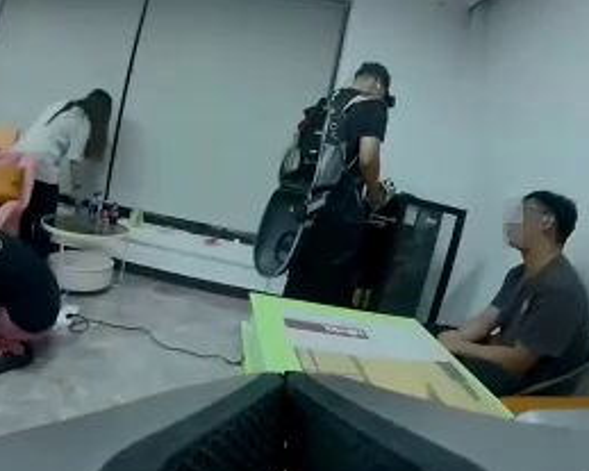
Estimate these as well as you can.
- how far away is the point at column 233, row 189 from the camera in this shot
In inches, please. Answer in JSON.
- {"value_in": 116.2}
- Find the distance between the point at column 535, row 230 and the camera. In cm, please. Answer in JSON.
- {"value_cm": 119.5}
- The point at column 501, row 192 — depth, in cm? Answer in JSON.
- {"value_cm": 213.2}
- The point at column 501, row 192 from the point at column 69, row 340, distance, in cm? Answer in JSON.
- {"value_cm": 278.4}
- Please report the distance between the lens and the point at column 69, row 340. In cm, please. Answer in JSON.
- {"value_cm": 162.7}
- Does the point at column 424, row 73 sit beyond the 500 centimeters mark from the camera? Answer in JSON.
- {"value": false}
